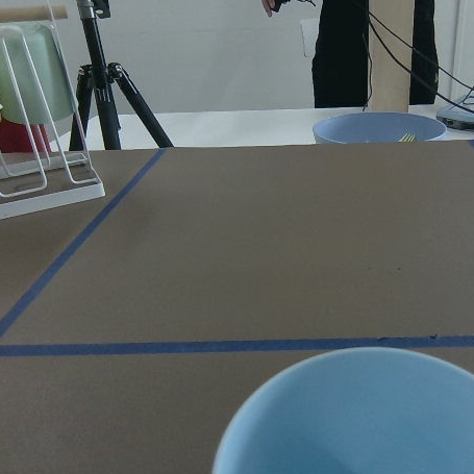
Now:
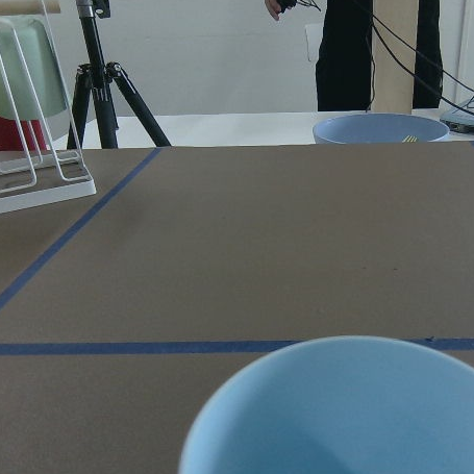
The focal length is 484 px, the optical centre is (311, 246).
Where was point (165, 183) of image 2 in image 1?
[171, 185]
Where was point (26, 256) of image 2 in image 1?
[42, 259]
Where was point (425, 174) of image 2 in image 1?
[425, 174]
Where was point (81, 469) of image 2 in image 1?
[115, 462]
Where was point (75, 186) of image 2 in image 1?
[84, 189]
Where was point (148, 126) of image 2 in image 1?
[149, 125]
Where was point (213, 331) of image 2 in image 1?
[228, 331]
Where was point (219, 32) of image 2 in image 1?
[214, 28]
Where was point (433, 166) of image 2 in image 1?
[433, 166]
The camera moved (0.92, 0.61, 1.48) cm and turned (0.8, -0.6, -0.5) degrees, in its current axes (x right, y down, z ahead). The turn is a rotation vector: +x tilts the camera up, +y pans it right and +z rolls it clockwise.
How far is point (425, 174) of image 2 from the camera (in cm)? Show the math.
In image 1: (425, 174)
Lens distortion: small
Corrected for the turn = (425, 174) rotated by (-0.8, 0.6, 0.5) degrees = (431, 182)
Shift in y = 182 - 174 = 8 px, too small to triangulate
Depth by eye ≈ 50.9 cm
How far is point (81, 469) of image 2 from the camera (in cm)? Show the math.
In image 1: (115, 462)
Lens distortion: small
Corrected for the turn = (115, 462) rotated by (-0.8, 0.6, 0.5) degrees = (118, 468)
Shift in x = 118 - 81 = 37 px
Pixels from centre = 118 - 311 = -193 px
Depth = (focal length * move right - pixels from centre * move ahead) / shift = (484 * 0.92 - (-193) * 1.48) / 37 = (445.28 - (-285.64)) / 37 = 730.92 / 37 = 19.8 cm
